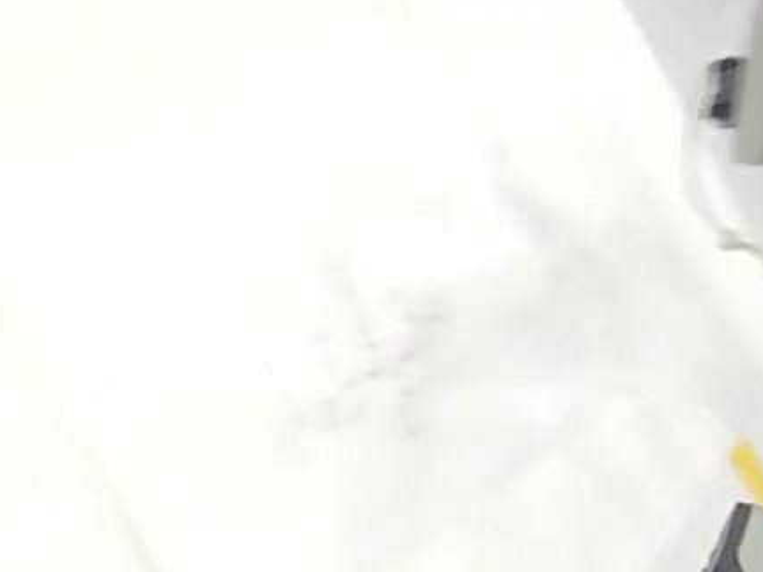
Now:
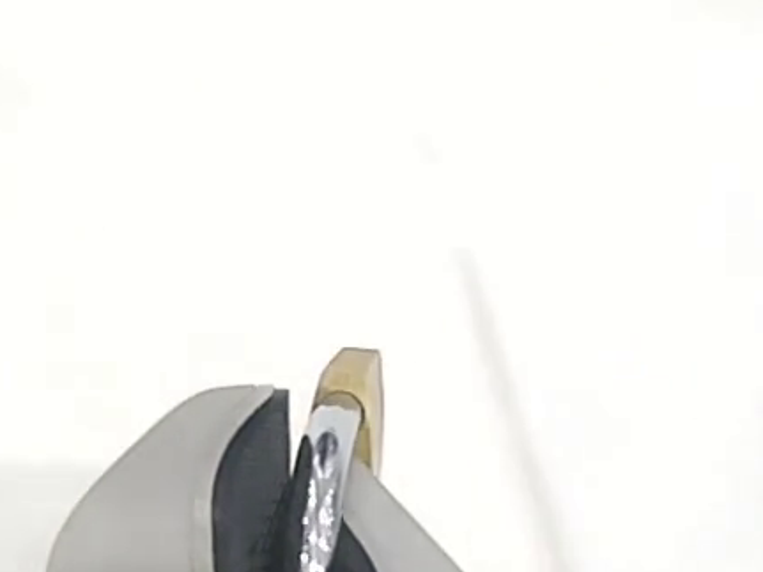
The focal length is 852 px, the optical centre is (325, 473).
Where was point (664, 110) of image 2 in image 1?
[135, 196]
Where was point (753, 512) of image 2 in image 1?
[263, 461]
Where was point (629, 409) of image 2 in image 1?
[150, 402]
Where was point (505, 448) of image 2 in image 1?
[57, 442]
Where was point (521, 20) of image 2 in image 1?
[12, 145]
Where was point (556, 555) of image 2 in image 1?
[115, 513]
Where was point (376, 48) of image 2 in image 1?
out of view
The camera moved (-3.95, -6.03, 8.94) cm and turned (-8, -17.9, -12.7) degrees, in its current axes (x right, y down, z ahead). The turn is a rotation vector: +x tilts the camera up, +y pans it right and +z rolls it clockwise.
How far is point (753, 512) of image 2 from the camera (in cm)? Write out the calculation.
Same point in image 1: (263, 461)
Lens distortion: small
Without the rotation = (263, 461) rotated by (8, 17.9, 12.7) degrees = (551, 356)
Parallax in x = 551 - 753 = -202 px
Pixels from centre = 551 - 325 = 226 px
Depth = (focal length * move right - pixels from centre * move ahead) / parallax = (852 * (-3.95) - 226 * 8.94) / (-202) = (-3365.4 - 2020.44) / (-202) = -5385.84 / (-202) = 26.7 cm
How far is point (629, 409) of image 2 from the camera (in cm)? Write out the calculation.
Same point in image 1: (150, 402)
Lens distortion: small
Without the rotation = (150, 402) rotated by (8, 17.9, 12.7) degrees = (450, 274)
Parallax in x = 450 - 629 = -179 px
Pixels from centre = 450 - 325 = 125 px
Depth = (focal length * move right - pixels from centre * move ahead) / parallax = (852 * (-3.95) - 125 * 8.94) / (-179) = (-3365.4 - 1117.5) / (-179) = -4482.9 / (-179) = 25.0 cm
